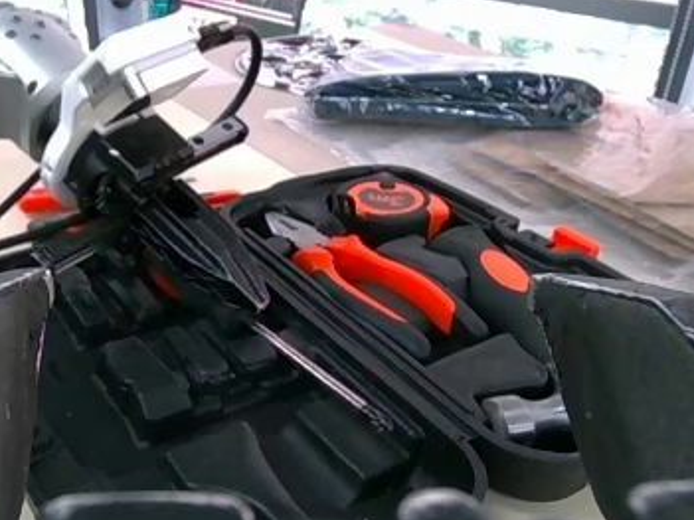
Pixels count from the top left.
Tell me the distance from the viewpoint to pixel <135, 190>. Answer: 33.9 centimeters.
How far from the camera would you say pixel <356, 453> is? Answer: 29.3 centimeters.
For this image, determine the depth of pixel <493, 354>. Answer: 33.6 centimeters.
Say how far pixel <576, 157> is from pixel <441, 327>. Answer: 27.5 centimeters.
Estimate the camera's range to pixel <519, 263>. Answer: 40.5 centimeters.
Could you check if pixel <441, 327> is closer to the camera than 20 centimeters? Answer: No.
